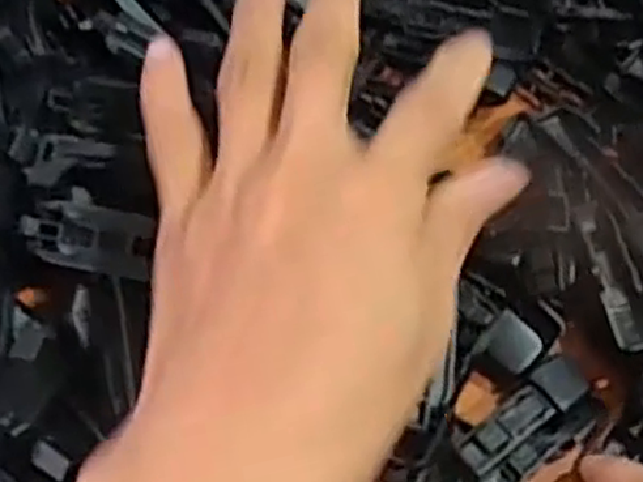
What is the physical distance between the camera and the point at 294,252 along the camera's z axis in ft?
0.741

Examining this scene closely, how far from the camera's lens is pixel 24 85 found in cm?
32.5

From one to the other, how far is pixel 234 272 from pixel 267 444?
4.2 centimetres

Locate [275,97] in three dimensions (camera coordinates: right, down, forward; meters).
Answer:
(-0.012, -0.038, 0.262)

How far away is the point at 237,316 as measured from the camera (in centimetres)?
22.3

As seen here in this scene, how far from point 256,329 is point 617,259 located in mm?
147

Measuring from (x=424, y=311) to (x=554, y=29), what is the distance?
0.189m

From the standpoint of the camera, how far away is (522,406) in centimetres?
29.6

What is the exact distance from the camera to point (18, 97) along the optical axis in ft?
1.055

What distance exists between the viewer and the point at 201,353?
0.221 metres

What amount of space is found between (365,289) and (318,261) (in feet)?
0.040

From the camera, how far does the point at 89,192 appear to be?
1.015 feet

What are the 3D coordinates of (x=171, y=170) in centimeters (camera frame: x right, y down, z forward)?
(-4.0, -1.9, 27.0)

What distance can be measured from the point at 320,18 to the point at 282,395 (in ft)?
0.351

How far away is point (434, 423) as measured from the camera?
285 millimetres

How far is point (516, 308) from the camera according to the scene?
0.317 m

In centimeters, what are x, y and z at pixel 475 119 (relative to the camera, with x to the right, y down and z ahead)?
(5.7, -4.5, 36.4)
